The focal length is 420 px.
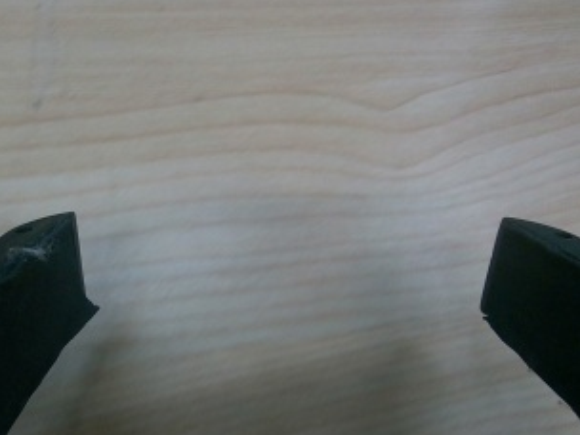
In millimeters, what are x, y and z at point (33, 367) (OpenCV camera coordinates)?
(-48, 28, 72)

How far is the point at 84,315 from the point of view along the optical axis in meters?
0.086

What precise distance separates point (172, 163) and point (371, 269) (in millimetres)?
68

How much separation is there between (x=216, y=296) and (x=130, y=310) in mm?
23

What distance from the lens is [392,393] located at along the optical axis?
0.343ft

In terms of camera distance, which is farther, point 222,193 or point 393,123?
point 393,123

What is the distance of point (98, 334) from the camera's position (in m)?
0.101

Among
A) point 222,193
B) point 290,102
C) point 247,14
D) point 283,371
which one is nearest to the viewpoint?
point 283,371

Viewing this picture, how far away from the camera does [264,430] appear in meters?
0.096

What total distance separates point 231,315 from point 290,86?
0.283ft

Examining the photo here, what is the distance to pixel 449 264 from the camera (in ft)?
0.407

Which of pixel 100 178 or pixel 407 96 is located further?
pixel 407 96

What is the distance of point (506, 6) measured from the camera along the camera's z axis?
19.0 centimetres

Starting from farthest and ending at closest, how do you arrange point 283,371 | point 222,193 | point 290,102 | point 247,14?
1. point 247,14
2. point 290,102
3. point 222,193
4. point 283,371

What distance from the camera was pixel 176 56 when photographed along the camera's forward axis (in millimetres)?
151

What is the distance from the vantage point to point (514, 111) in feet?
0.520

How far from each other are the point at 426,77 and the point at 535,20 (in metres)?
0.066

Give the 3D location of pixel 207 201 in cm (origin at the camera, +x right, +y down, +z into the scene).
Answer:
(-2.5, -0.5, 12.3)

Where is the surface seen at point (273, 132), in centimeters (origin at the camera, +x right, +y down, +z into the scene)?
(-0.6, -2.8, 13.9)

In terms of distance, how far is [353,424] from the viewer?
3.93 inches

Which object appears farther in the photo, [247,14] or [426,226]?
[247,14]

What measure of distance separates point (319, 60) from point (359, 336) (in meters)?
0.104

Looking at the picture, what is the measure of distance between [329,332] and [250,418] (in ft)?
0.095
